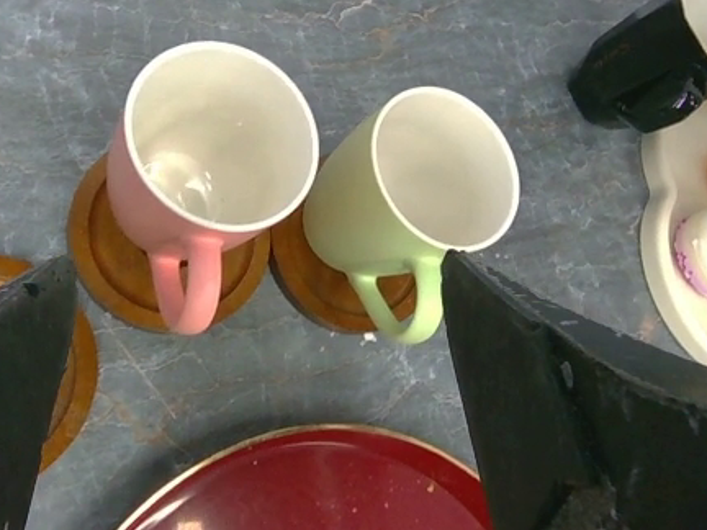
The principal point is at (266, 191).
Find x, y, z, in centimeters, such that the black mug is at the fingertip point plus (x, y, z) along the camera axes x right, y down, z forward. (27.7, -11.5, 25.9)
